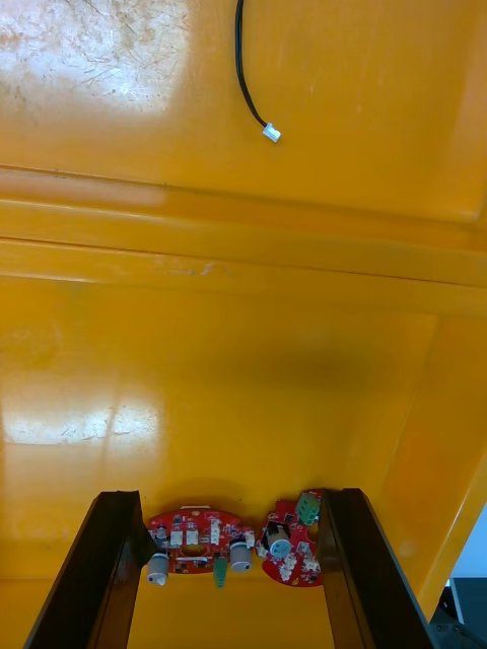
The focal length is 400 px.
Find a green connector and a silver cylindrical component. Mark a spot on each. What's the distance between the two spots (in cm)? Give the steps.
Green connector: pixel (308, 508), depth ≈ 29.2 cm
Silver cylindrical component: pixel (157, 569), depth ≈ 28.4 cm
Gap across the image ≈ 11.7 cm
Depth gap = 29.2 − 28.4 = 0.8 cm
Straight-line distance = √(gap across the image² + depth gap²) = √(11.7² + 0.8²) = 11.7 cm
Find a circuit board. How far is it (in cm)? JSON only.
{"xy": [190, 539], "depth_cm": 27.7}
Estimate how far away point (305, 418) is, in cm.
27.1
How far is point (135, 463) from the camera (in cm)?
27.3
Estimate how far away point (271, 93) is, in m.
0.196
